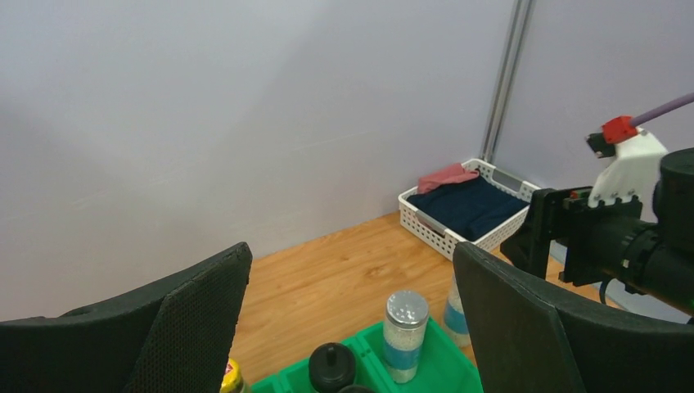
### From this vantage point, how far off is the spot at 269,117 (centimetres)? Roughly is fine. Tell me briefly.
I'd say 61 cm.

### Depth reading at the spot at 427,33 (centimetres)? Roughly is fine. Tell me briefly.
That's 67 cm.

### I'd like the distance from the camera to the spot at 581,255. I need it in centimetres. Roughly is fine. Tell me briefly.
It's roughly 33 cm from the lens.

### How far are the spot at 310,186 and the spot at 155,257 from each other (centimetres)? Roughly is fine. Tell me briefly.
About 32 cm apart.

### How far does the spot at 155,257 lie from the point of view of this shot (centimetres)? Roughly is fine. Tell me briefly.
The camera is 65 cm from the spot at 155,257.

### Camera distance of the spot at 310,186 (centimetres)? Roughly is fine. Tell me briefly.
Around 73 cm.

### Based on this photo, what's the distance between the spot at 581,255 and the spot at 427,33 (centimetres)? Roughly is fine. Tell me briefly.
About 51 cm, straight-line.

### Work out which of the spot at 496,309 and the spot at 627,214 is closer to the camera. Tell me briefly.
The spot at 496,309 is nearer the lens.

